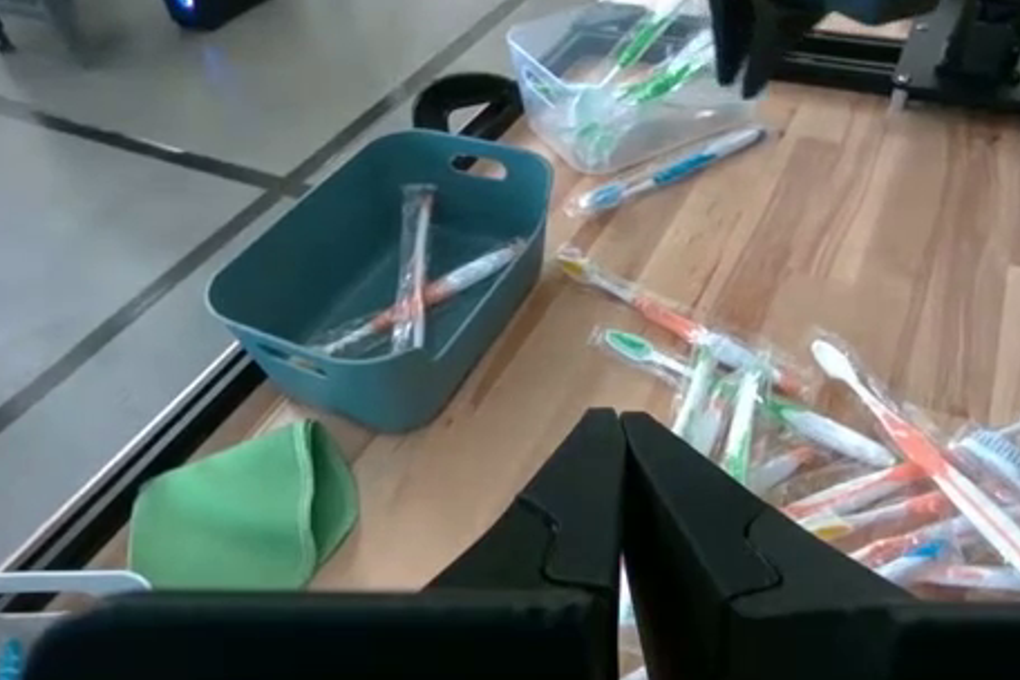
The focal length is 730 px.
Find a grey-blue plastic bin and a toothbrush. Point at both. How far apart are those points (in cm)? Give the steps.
Grey-blue plastic bin: pixel (309, 278), depth ≈ 47.3 cm
Toothbrush: pixel (1009, 540), depth ≈ 32.2 cm
Difference in the image plane ≈ 38.5 cm
Depth difference = 47.3 - 32.2 = 15.1 cm
Distance = √(difference in the image plane² + depth difference²) = √(38.5² + 15.1²) = 41.4 cm
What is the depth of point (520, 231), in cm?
51.3
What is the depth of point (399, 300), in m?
0.47
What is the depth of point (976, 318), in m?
0.44
